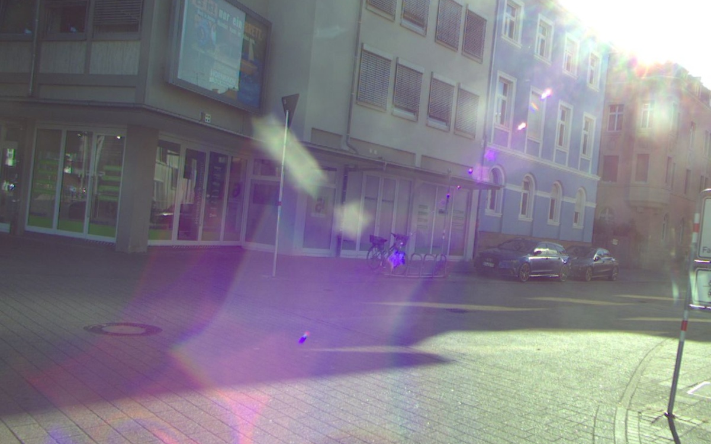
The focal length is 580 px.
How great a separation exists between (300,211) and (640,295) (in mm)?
12642

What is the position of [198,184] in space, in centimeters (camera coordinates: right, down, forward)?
(-503, -117, 1970)

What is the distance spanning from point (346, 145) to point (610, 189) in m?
27.9

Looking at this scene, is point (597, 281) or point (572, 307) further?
point (597, 281)

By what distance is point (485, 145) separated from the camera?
2442cm

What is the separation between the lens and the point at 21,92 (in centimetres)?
1684

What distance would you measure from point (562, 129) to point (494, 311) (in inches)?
798

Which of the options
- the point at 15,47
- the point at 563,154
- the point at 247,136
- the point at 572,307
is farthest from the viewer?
the point at 563,154

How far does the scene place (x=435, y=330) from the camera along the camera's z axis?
357 inches

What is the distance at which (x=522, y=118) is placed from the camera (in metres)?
26.4

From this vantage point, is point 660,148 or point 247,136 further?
point 660,148

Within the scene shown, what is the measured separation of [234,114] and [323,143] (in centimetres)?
282

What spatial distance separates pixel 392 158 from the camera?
21.0 meters

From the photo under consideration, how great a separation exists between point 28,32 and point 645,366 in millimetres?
18590

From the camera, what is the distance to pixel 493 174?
29.7 meters

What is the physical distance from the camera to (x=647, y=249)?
37.9 m

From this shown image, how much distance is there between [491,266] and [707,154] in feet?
117

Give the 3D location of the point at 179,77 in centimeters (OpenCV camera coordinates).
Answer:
(-433, -348, 1521)

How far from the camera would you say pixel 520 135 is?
26380mm

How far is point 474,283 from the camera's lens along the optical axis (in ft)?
58.1

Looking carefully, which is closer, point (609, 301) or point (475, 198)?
point (609, 301)

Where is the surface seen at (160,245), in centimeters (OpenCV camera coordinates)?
(-501, 58, 1586)

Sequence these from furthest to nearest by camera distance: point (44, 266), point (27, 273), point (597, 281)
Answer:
point (597, 281) > point (44, 266) > point (27, 273)
